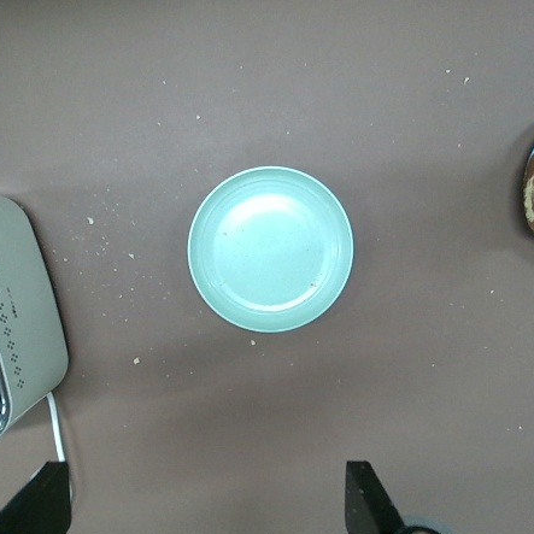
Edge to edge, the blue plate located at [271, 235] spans 0.197 metres.
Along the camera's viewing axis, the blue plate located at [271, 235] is 0.573 metres out.
